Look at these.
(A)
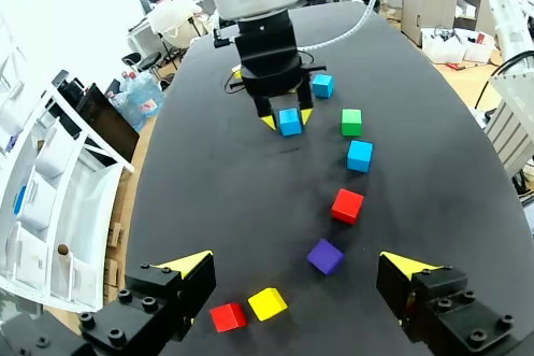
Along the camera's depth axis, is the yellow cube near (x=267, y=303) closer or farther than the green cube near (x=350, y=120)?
closer

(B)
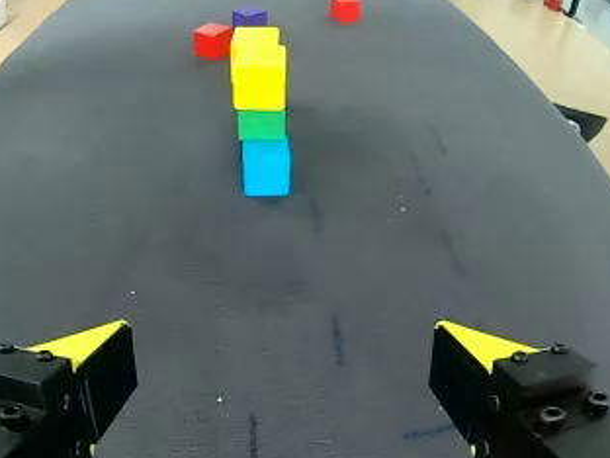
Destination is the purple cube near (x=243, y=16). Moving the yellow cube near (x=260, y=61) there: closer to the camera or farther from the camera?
farther

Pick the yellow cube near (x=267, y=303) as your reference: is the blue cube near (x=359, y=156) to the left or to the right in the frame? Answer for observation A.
right

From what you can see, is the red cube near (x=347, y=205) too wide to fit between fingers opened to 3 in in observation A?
no

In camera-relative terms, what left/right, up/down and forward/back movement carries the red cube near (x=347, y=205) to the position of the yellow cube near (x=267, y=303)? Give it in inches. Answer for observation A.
left by 3.7 in; down by 4.1 in; back by 1.7 in

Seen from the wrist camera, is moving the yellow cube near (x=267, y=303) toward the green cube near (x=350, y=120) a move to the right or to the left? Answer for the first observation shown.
right

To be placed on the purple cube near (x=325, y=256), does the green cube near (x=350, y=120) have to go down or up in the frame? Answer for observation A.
down

